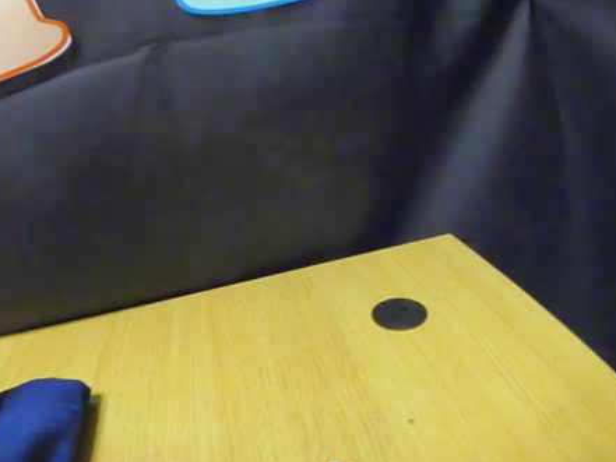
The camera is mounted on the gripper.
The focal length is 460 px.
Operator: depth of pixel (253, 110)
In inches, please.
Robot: 18.8
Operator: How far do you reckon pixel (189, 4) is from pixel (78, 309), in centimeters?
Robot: 43.4
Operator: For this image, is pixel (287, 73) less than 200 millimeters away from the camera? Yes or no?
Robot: no
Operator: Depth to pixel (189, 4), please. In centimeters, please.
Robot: 41.1
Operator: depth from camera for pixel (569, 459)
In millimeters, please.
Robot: 244
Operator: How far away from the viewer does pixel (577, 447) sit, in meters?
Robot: 0.253
